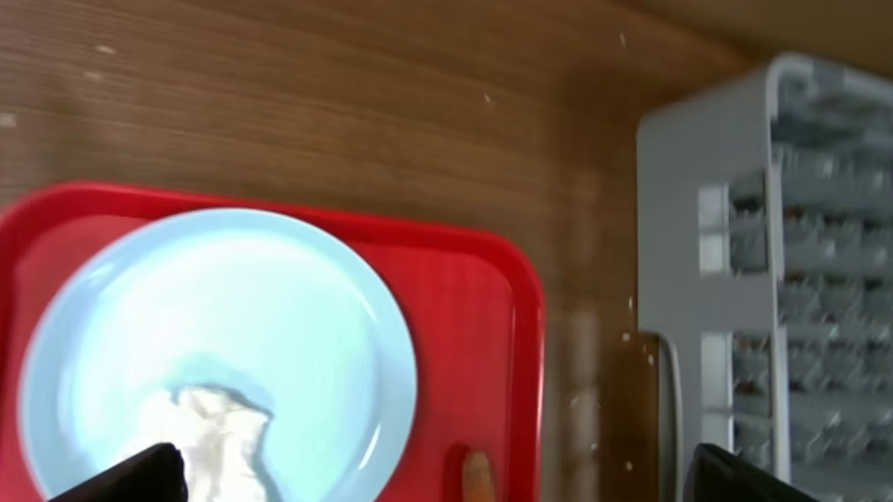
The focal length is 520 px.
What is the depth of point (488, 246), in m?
0.327
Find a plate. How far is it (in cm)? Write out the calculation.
Pixel: (232, 301)
Edge pixels: (42, 319), (408, 431)
Size in pixels = √((408 - 42)² + (431 - 319)²) = 383 px
Real size ≈ 18.7 cm
Distance from the camera = focal length × real size / size in pixels = 520 × 18.7 / 383 = 25.4 cm
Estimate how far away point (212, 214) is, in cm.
26.1
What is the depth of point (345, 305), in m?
0.298
